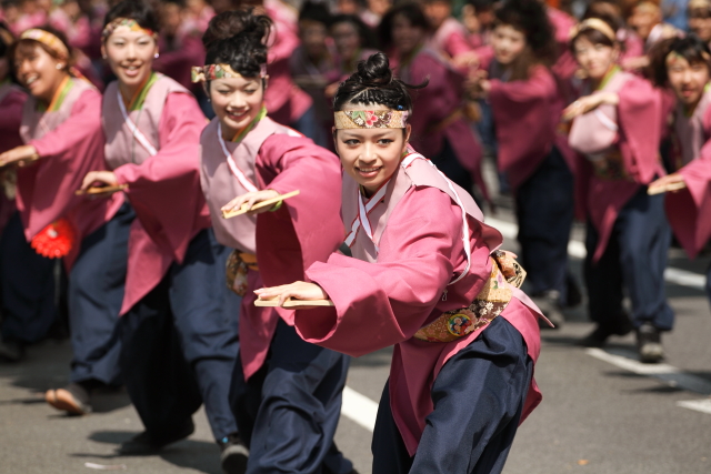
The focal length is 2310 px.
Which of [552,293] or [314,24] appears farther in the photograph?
[314,24]

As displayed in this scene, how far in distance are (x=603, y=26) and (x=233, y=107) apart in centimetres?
494

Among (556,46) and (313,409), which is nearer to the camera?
(313,409)

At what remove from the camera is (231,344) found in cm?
880

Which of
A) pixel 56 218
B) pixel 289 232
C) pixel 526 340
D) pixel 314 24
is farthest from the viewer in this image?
pixel 314 24

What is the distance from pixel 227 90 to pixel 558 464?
2.16 metres

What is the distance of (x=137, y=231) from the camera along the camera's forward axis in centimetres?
954

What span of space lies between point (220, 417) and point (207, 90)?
1216 millimetres

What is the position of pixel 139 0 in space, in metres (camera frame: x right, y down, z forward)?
(-0.94, -1.02, 9.99)

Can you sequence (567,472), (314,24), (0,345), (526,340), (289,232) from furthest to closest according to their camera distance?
1. (314,24)
2. (0,345)
3. (567,472)
4. (289,232)
5. (526,340)

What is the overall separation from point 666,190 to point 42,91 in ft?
9.97

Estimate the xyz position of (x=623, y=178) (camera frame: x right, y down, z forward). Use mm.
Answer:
(1441, -316, 12398)

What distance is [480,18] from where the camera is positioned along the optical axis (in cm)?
2625

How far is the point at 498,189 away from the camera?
2423 cm

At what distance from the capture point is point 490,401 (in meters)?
5.96

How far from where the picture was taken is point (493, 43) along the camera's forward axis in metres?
14.7

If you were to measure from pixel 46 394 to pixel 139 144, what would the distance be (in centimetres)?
211

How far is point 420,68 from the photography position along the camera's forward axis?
1664 cm

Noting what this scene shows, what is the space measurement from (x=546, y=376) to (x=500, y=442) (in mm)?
5576

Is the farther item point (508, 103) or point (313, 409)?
point (508, 103)

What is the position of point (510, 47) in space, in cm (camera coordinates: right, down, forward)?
(97, -119, 1444)

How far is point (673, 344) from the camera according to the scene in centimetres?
1302

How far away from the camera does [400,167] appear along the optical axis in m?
6.03
